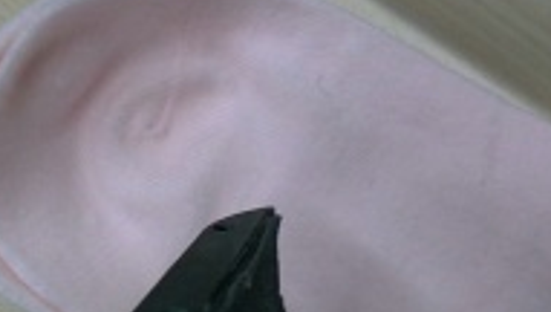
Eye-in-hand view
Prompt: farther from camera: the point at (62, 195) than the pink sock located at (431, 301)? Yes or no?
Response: yes

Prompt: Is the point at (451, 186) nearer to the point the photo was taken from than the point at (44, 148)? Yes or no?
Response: yes

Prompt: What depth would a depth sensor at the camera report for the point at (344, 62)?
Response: 141 millimeters

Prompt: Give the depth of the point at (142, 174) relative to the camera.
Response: 141 millimeters

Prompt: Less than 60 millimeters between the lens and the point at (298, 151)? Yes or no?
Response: no

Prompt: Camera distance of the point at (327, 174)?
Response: 133 millimeters

